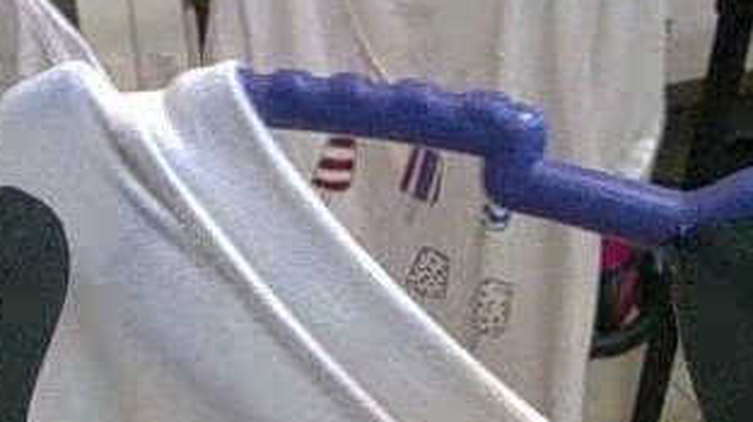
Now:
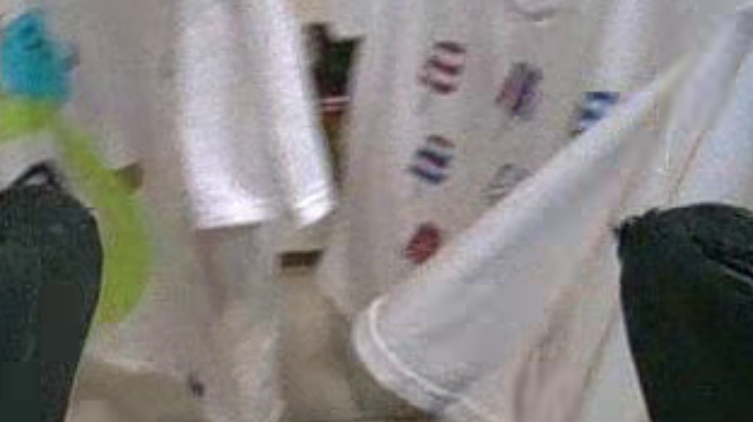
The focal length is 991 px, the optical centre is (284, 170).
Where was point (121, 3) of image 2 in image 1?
out of view
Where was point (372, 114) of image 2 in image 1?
hidden
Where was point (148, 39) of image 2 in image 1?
hidden
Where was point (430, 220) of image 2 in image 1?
hidden
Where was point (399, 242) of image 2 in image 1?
hidden
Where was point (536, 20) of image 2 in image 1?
hidden
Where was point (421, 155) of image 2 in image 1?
hidden
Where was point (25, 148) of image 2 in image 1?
out of view
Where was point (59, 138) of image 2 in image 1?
out of view
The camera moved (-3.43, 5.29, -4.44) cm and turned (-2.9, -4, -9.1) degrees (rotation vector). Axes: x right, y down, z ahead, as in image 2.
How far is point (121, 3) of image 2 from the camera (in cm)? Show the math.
Match in image 1: out of view, so can't triangulate
Depth by eye ≈ 73.7 cm
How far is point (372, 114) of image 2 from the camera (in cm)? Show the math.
Match in image 1: hidden, so can't triangulate
Depth by eye ≈ 90.7 cm
